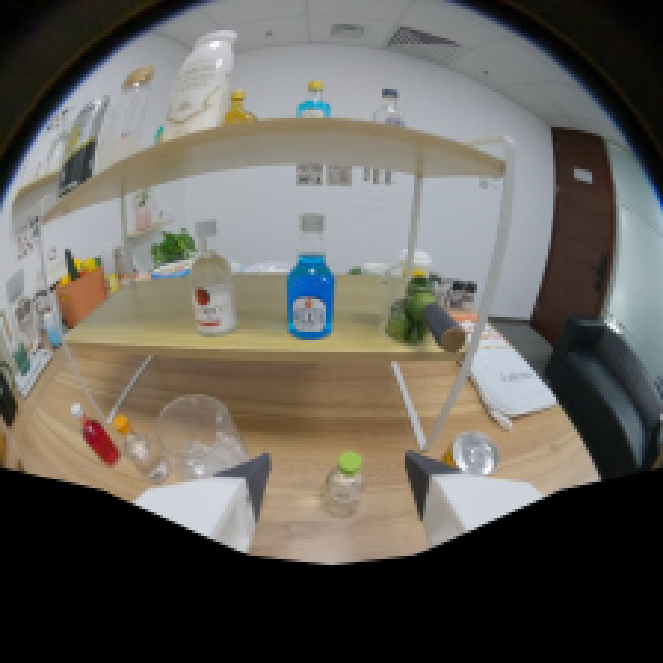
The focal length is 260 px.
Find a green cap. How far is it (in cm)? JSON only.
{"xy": [347, 463], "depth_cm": 18.1}
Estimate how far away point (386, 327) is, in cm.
22.4
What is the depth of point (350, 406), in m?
0.364
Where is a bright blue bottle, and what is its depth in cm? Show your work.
Location: (312, 285)
Edges: (310, 214), (310, 338)
Size in the image = 338 - 214 = 124 px
True size ≈ 9.9 cm
Depth = focal length * true size / size in the image = 260 * 9.9 / 124 = 20.8 cm
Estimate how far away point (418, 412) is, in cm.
35.5
